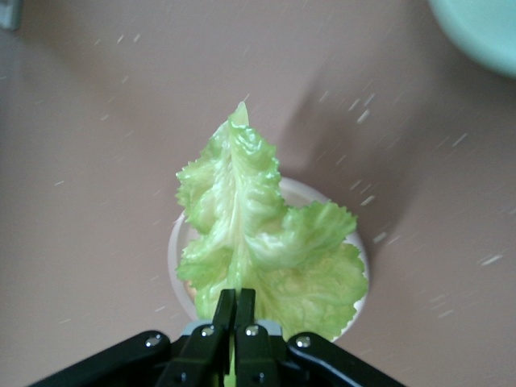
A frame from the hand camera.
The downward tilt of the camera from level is 67 degrees.
